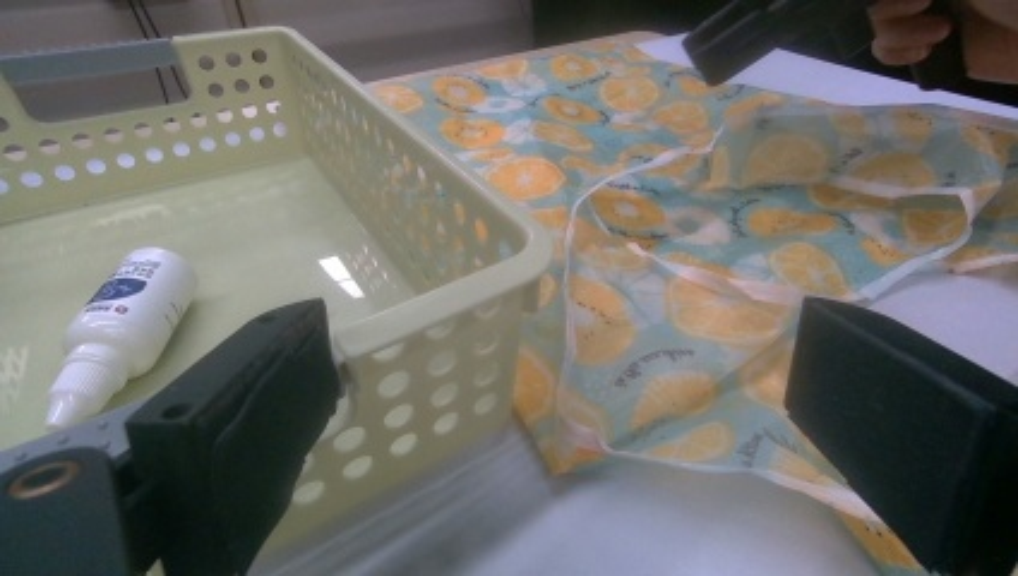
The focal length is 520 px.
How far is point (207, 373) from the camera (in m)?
0.067
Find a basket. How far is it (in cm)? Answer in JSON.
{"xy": [394, 241], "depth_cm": 25.8}
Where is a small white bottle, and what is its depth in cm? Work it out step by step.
Position in the image: (121, 322)
Endpoints: (46, 426), (181, 257)
Span in pixels = √((181 − 46)² + (426 − 257)²) = 216 px
True span ≈ 8.1 cm
Distance from the camera = focal length × true span / span in pixels = 520 × 8.1 / 216 = 19.5 cm
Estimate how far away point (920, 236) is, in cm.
28.8
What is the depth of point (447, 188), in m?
0.188
